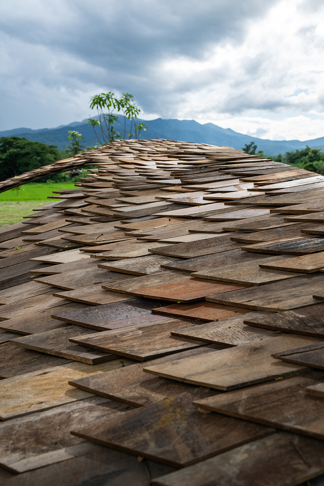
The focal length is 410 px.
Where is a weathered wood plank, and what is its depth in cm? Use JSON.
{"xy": [172, 432], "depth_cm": 46.7}
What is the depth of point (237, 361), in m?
0.541
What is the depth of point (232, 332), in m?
0.605
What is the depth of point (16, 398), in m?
0.584
